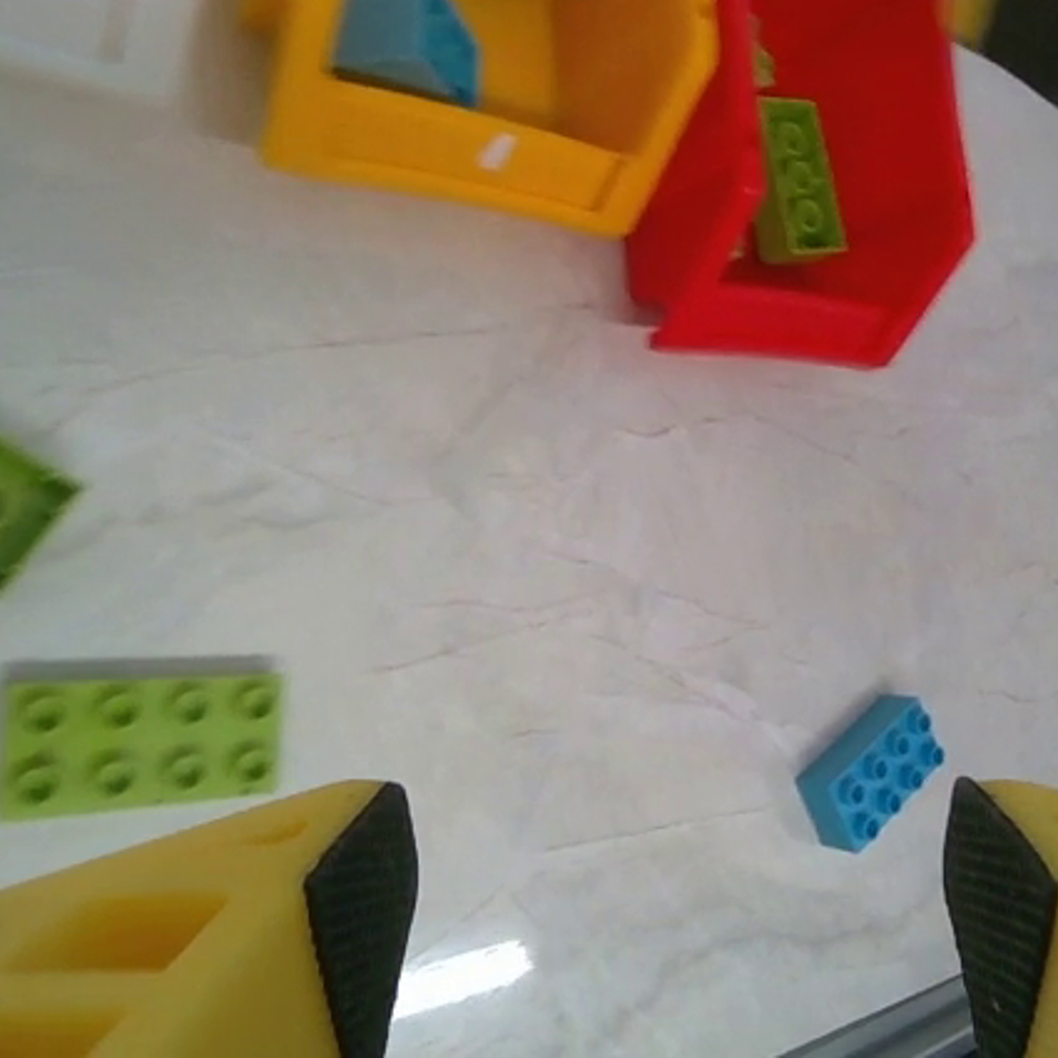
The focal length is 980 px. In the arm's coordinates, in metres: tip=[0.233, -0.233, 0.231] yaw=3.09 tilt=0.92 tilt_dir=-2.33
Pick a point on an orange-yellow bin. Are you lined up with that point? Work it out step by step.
Orange-yellow bin: at (596, 48)
Going straight down, the gripper lands at: (157, 727)
Error right in the picture ≈ 0.107 m
Error up in the picture ≈ 0.217 m
Picture right, in the arm's axes = (cos(yaw), sin(yaw)) = (cos(3.09), sin(3.09)) = (-0.999, 0.052)
Picture up, in the arm's axes = (-sin(yaw), cos(yaw)) = (-0.052, -0.999)
Move = error right × picture right + error up × picture up = 0.107 × (-0.999, 0.052) + 0.217 × (-0.052, -0.999) = (-0.118, -0.211) m
Goal = tip + move = (0.233, -0.233) + (-0.118, -0.211) = (0.115, -0.444) m
Length of the move = √((-0.118)² + (-0.211)²) = 0.242 m
Lined up (within 0.02 m)? 0.242 ≥ 0.02, so no
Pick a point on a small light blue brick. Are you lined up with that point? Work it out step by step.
Small light blue brick: at (862, 782)
Going straight down, the gripper lands at: (157, 727)
Error right in the picture ≈ 0.250 m
Error up in the picture ≈ -0.032 m
Picture right, in the arm's axes = (cos(yaw), sin(yaw)) = (cos(3.09), sin(3.09)) = (-0.999, 0.052)
Picture up, in the arm's axes = (-sin(yaw), cos(yaw)) = (-0.052, -0.999)
Move = error right × picture right + error up × picture up = 0.250 × (-0.999, 0.052) + (-0.032) × (-0.052, -0.999) = (-0.248, 0.045) m
Goal = tip + move = (0.233, -0.233) + (-0.248, 0.045) = (-0.015, -0.188) m
Length of the move = √((-0.248)² + 0.045²) = 0.252 m
Lined up (within 0.02 m)? 0.252 ≥ 0.02, so no
